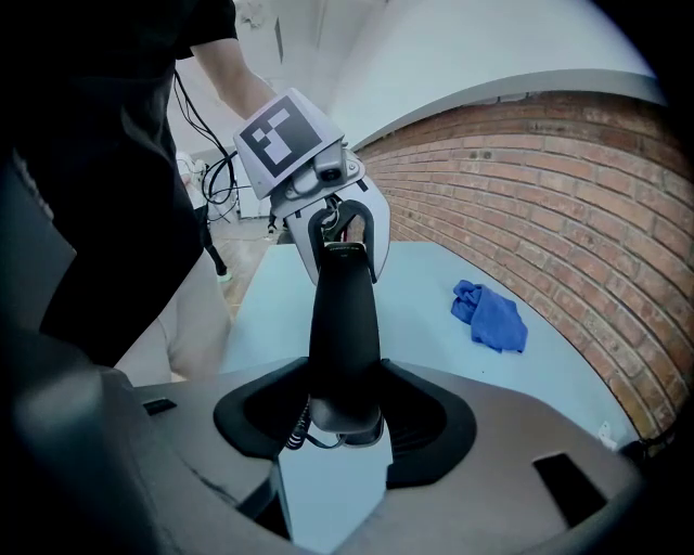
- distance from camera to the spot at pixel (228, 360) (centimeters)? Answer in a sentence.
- The spot at pixel (228, 360) sits about 21.1 cm away.
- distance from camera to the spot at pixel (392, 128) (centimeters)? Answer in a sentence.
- The spot at pixel (392, 128) sits about 90.2 cm away.
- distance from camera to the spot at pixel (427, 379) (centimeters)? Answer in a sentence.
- The spot at pixel (427, 379) sits about 6.3 cm away.
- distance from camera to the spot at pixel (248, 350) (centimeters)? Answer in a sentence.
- The spot at pixel (248, 350) sits about 23.2 cm away.
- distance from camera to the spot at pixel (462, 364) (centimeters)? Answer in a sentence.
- The spot at pixel (462, 364) sits about 22.4 cm away.
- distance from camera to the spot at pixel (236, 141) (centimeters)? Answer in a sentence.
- The spot at pixel (236, 141) sits about 9.8 cm away.
